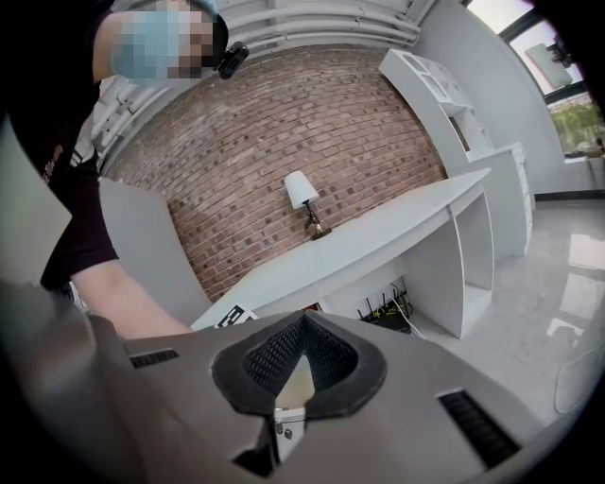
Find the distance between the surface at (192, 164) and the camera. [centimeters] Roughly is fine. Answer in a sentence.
The surface at (192, 164) sits about 82 centimetres away.
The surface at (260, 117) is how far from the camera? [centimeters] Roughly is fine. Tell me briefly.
83 centimetres from the camera.
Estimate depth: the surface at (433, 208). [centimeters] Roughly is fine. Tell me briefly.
Looks like 31 centimetres.
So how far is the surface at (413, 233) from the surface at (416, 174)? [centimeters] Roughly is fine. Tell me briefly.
Around 97 centimetres, point to point.
